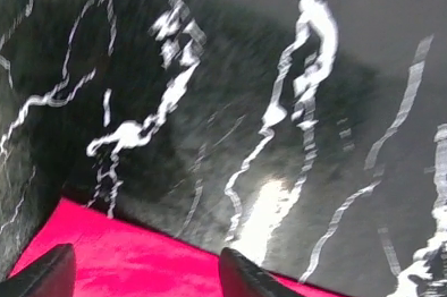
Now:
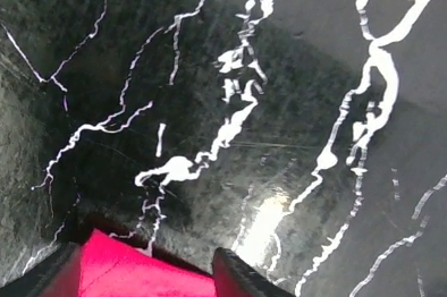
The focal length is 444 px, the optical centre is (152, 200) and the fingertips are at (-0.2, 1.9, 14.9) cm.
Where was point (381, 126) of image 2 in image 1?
[324, 78]
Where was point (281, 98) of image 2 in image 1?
[221, 57]
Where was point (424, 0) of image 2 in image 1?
out of view
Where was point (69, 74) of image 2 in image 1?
[10, 50]
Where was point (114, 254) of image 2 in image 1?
[79, 224]
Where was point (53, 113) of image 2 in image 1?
[0, 90]
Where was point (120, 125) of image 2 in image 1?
[66, 96]
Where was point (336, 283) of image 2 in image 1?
[300, 238]
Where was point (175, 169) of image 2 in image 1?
[125, 136]
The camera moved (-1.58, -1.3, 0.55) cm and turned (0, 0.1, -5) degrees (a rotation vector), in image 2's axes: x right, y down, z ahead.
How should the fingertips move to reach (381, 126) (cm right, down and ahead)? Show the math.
In image 1: (324, 78)
Lens distortion: small
Corrected for the turn = (324, 78) rotated by (0, -0.1, 5) degrees = (333, 93)
Parallax in x = 333 - 381 = -48 px
Pixels from centre = 333 - 152 = 181 px
Depth = (focal length * move right - pixels from centre * move ahead) / parallax = (444 * (-1.58) - 181 * 0.55) / (-48) = (-701.52 - 99.55) / (-48) = -801.07 / (-48) = 16.7 cm
Right of the camera = (x - centre x) * depth / focal length = (381 - 152) * 16.7 / 444 = 8.6 cm
Down from the camera = (y - centre y) * depth / focal length = (126 - 200) * 16.7 / 444 = -2.8 cm
From the fingertips = (right, down, depth) - fingertips = (8.6, -2.8, 16.7) - (-0.2, 1.9, 14.9) = (8.8, -4.7, 1.8) cm
Between the fingers? no
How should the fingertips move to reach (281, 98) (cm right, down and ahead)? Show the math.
In image 1: (221, 57)
Lens distortion: small
Corrected for the turn = (221, 57) rotated by (0, -0.1, 5) degrees = (232, 64)
Parallax in x = 232 - 281 = -49 px
Pixels from centre = 232 - 152 = 80 px
Depth = (focal length * move right - pixels from centre * move ahead) / parallax = (444 * (-1.58) - 80 * 0.55) / (-49) = (-701.52 - 44) / (-49) = -745.52 / (-49) = 15.2 cm
Right of the camera = (x - centre x) * depth / focal length = (281 - 152) * 15.2 / 444 = 4.4 cm
Down from the camera = (y - centre y) * depth / focal length = (98 - 200) * 15.2 / 444 = -3.5 cm
From the fingertips = (right, down, depth) - fingertips = (4.4, -3.5, 15.2) - (-0.2, 1.9, 14.9) = (4.6, -5.4, 0.3) cm
Between the fingers? no
